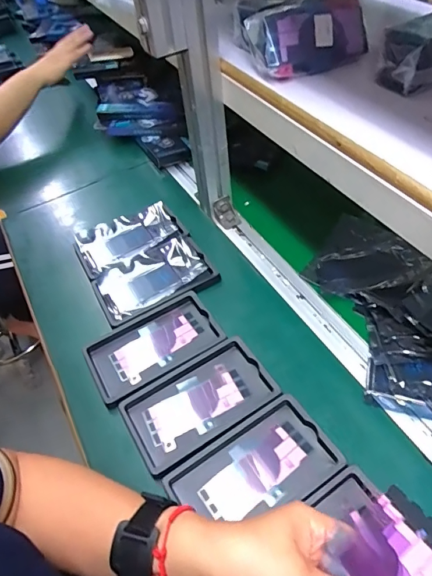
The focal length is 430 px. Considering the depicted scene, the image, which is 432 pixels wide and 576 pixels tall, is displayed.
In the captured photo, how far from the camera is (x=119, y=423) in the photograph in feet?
1.560

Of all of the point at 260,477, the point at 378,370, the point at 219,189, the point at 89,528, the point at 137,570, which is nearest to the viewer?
the point at 137,570

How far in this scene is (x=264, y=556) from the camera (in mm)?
286

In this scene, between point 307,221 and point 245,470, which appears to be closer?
point 245,470

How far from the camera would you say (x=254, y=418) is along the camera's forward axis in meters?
0.450

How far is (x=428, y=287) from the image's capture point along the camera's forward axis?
52.1 cm

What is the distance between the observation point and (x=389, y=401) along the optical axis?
17.95 inches

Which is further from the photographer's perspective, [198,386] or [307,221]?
[307,221]

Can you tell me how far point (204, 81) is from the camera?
1.708 feet

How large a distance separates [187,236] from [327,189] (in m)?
0.228

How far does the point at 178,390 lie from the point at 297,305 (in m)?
0.191

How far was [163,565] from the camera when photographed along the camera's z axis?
304 mm

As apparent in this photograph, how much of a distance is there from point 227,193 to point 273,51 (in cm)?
23.4

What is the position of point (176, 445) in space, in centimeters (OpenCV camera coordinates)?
(-4.1, 16.6, 44.9)

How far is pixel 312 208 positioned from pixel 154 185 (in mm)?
288

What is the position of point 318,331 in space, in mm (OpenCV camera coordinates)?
(128, 55, 532)

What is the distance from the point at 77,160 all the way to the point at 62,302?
345 mm

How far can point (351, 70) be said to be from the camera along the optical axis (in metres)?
0.458

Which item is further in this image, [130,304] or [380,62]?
[130,304]

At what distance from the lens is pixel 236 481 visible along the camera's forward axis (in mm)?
421

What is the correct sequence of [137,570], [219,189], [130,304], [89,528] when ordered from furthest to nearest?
[219,189] > [130,304] > [89,528] > [137,570]

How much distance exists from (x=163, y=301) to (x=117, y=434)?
0.178 meters

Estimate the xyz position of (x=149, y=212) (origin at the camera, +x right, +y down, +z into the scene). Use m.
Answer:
(-0.104, -0.119, 0.672)
